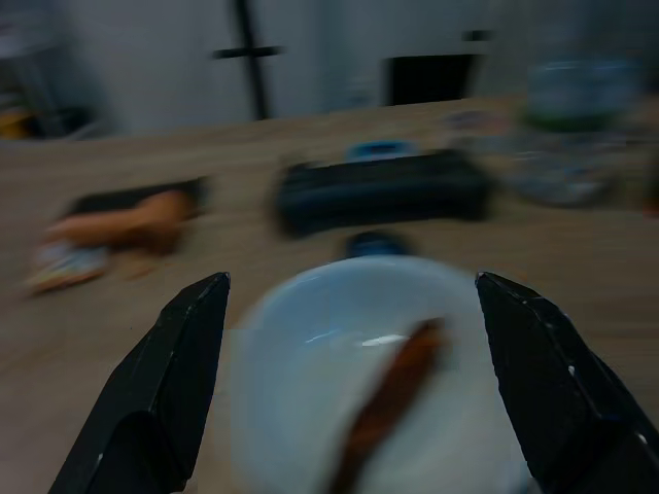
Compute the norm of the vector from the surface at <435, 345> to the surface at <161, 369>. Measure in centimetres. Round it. 19 cm.
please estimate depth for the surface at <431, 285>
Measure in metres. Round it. 0.25 m.
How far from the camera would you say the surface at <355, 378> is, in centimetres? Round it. 24 cm.
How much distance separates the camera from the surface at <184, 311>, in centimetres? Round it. 9 cm.
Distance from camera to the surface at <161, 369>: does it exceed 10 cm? No.
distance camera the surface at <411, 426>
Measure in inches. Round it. 9 in.
